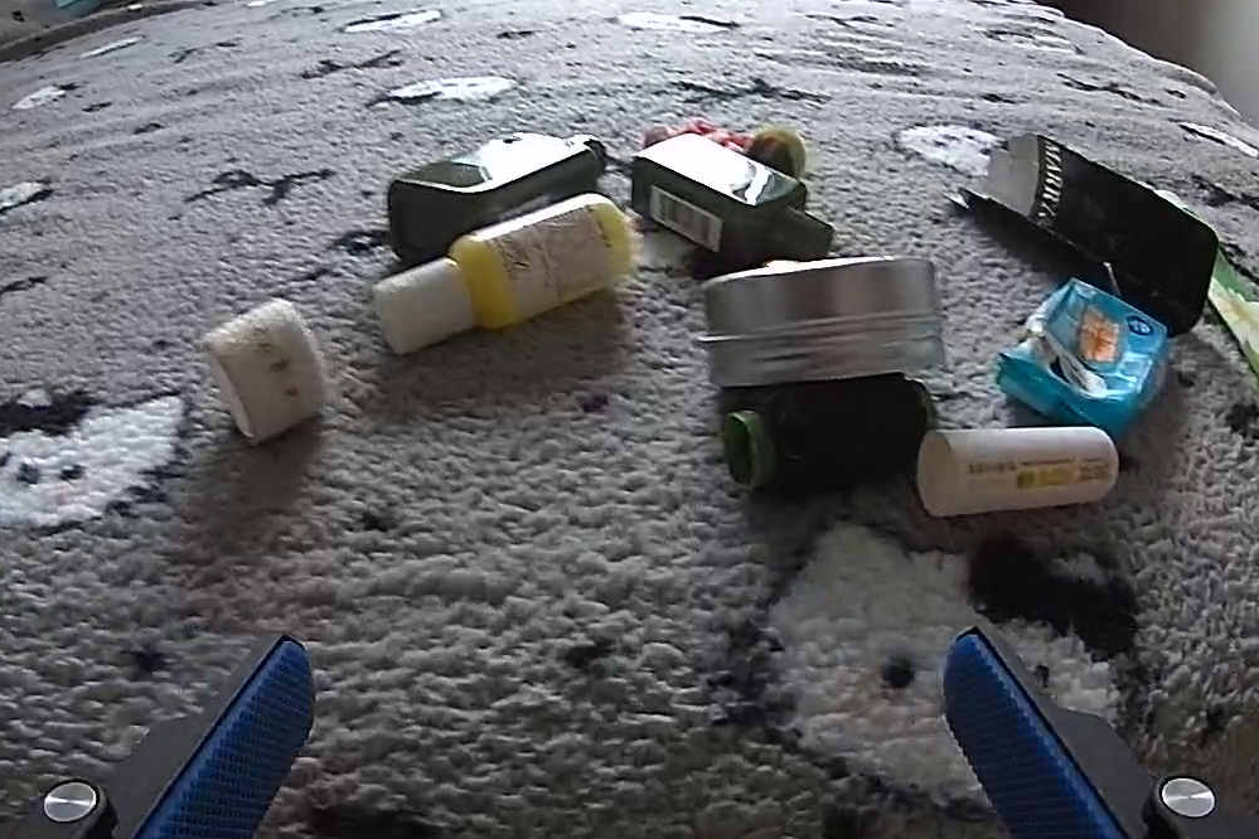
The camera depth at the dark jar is 183mm.
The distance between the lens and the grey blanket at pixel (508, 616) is 159mm.
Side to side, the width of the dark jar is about 27mm.
